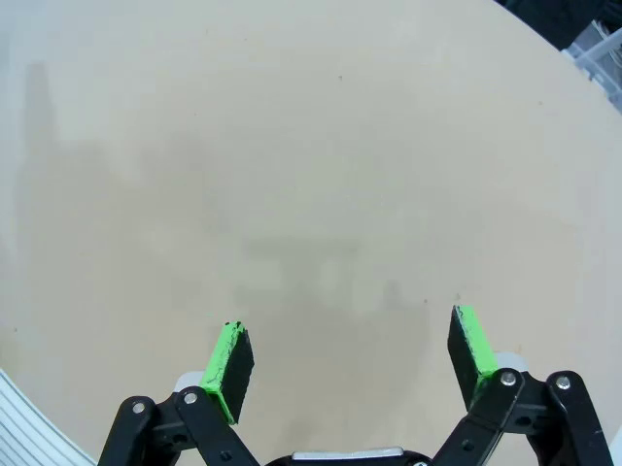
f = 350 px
pixel (x=481, y=162) observed depth = 26.5 cm
estimated depth of pixel (x=367, y=261) = 25.1 cm
pixel (x=29, y=311) range from camera = 22.7 cm
depth at pixel (x=205, y=68) = 25.5 cm
